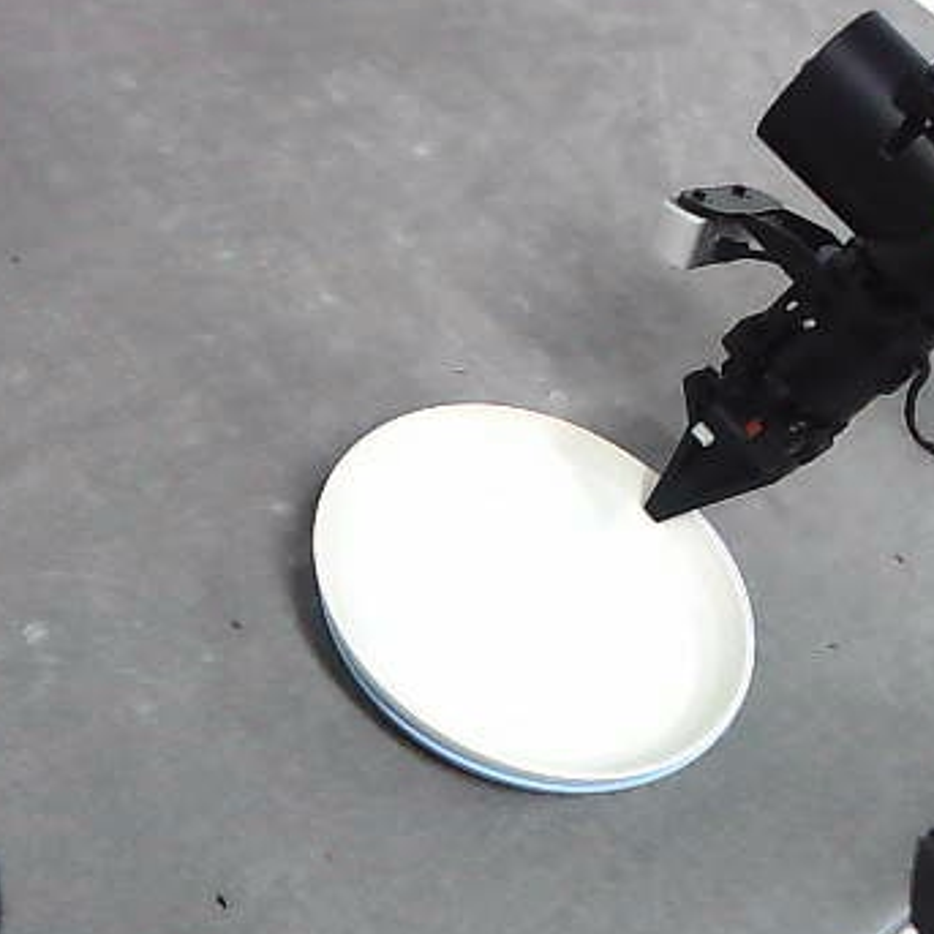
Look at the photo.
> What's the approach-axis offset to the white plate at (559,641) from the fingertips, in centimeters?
About 39.7cm
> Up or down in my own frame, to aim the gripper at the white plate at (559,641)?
Down
